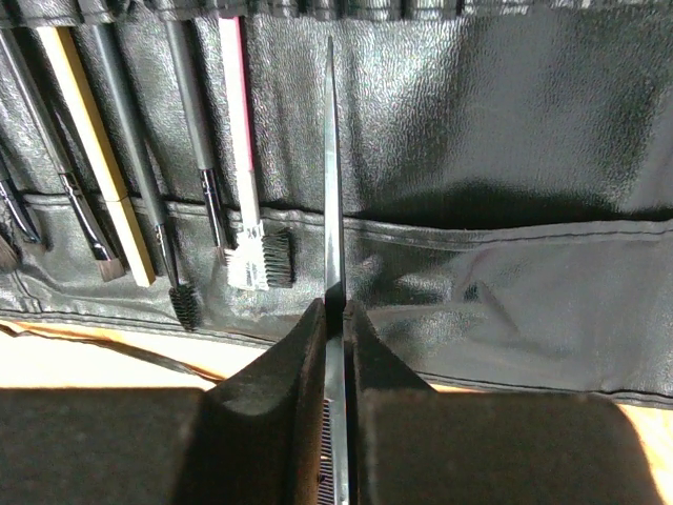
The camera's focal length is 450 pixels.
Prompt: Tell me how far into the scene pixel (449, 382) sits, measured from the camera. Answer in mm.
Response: 182 millimetres.

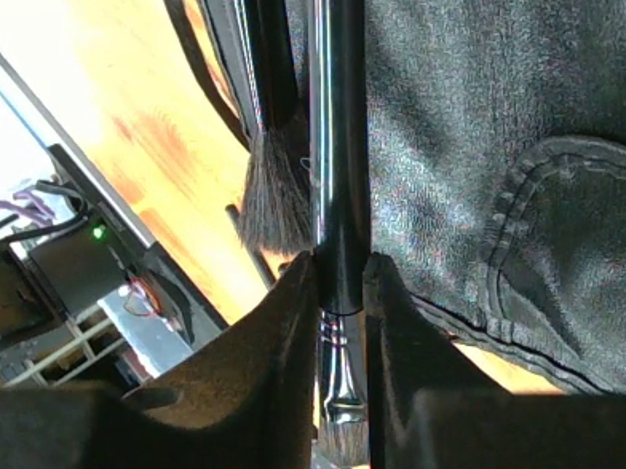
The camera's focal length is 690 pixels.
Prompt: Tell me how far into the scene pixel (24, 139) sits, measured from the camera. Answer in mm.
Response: 736 millimetres.

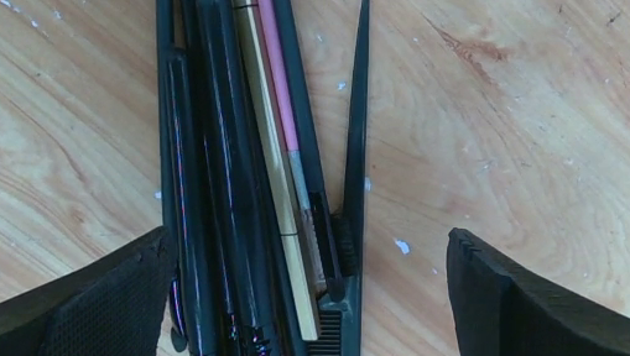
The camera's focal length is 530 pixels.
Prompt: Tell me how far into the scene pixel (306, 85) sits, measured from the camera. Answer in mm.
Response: 173 millimetres.

